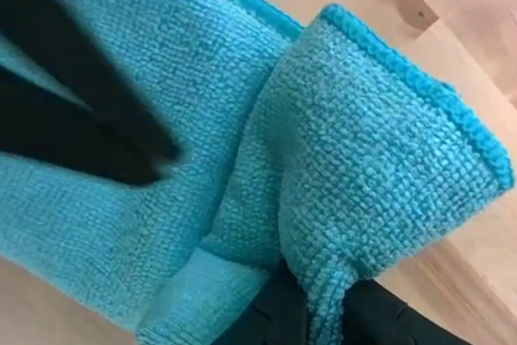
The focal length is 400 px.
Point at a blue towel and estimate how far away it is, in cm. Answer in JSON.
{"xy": [345, 162], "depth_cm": 8.5}
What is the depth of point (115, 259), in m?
0.114
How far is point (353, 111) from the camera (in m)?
0.085
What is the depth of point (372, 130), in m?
0.084
